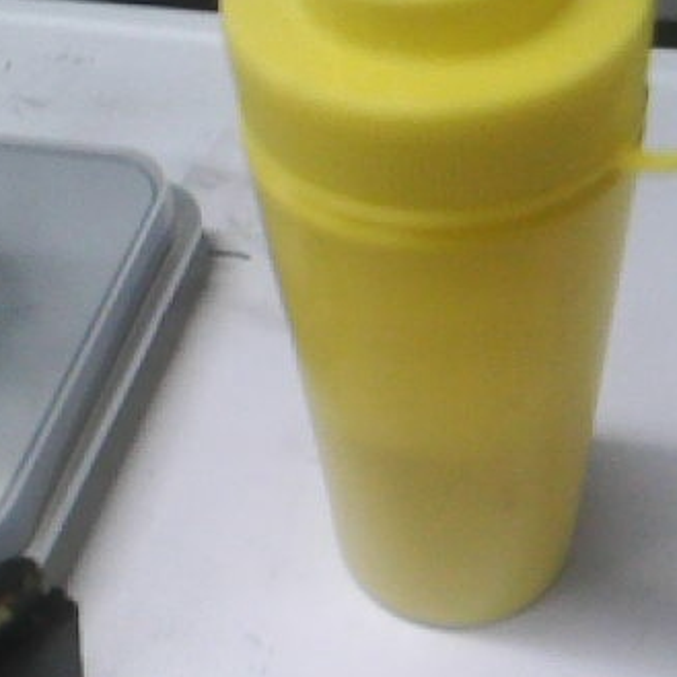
Straight-line range from the fingertips to the bottle @ (437, 36): 7.2 cm.
